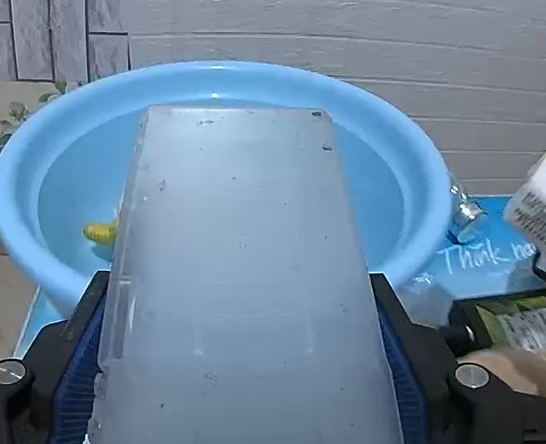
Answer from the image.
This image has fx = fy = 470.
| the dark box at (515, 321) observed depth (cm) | 25.8 |
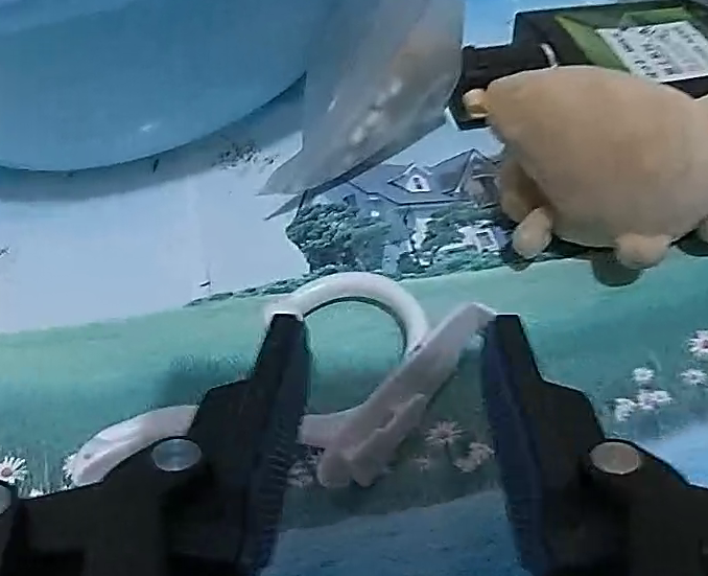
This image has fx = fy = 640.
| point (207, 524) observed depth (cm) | 7.7 |
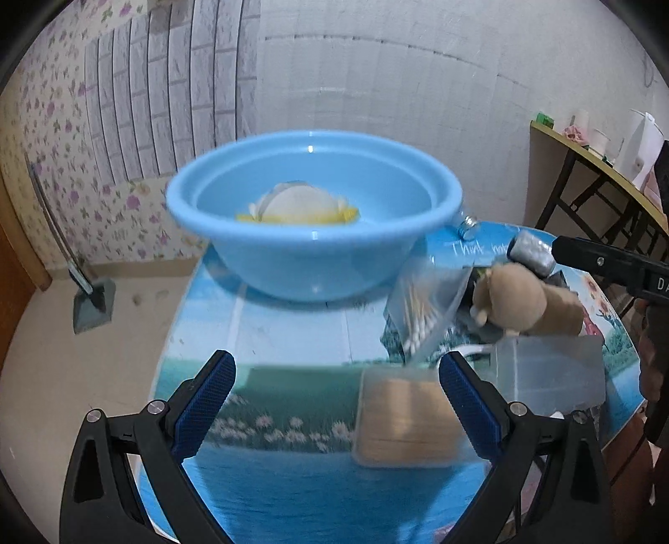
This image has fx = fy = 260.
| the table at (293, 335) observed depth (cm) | 19.2 |
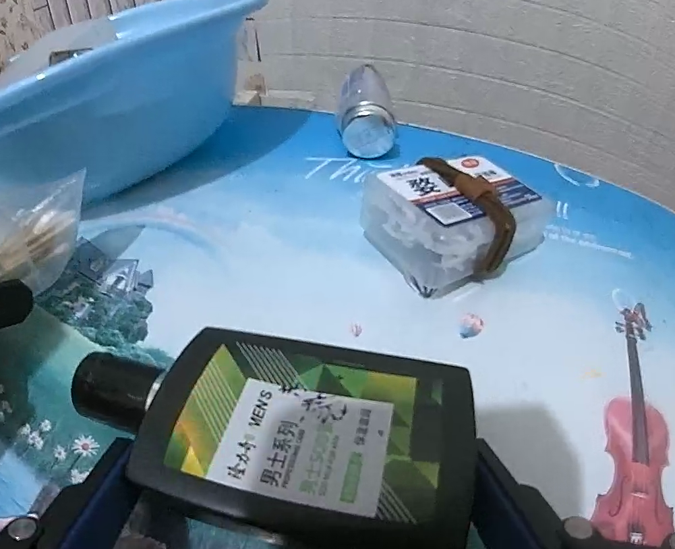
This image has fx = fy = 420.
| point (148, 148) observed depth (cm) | 20.4 |
